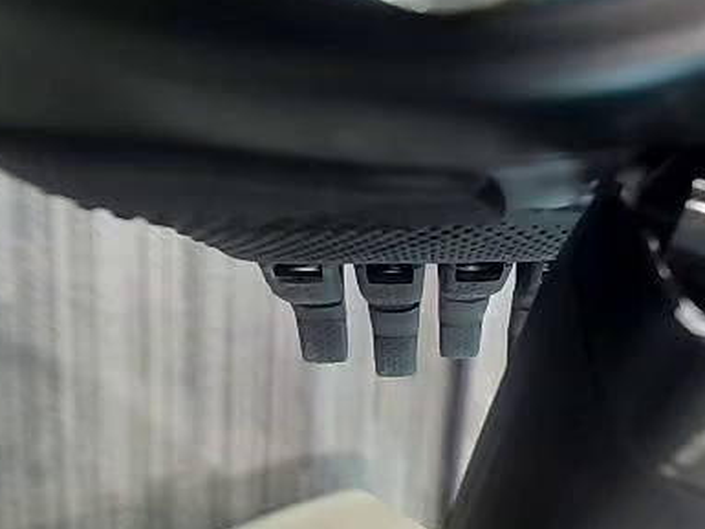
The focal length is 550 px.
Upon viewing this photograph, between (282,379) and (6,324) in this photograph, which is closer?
(6,324)

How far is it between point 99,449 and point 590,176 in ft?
2.251

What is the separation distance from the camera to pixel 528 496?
6.4cm

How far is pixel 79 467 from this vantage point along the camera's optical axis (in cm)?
61.9

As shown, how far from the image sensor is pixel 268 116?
59mm

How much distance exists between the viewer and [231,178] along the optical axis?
2.68 inches

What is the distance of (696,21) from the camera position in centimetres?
4.4

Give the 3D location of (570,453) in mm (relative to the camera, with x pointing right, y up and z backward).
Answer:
(24, -21, -58)

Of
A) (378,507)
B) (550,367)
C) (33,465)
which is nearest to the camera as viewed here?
(550,367)

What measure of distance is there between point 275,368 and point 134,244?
24.0cm

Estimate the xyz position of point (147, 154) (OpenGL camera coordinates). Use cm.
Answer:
(-2.2, 1.2, -6.7)

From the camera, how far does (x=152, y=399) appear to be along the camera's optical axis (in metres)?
0.683

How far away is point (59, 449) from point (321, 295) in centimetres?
57.1

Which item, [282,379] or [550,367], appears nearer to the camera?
[550,367]

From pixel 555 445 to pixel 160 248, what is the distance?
0.694m

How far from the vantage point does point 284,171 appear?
6.5 centimetres

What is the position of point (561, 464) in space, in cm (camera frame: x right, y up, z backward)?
(2.4, -2.3, -5.9)

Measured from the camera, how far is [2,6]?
5.8cm

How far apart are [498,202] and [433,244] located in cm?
2.2

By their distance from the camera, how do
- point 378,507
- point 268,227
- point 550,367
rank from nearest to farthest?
point 550,367 → point 268,227 → point 378,507

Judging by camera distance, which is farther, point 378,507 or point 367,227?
point 378,507

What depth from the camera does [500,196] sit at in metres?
0.065
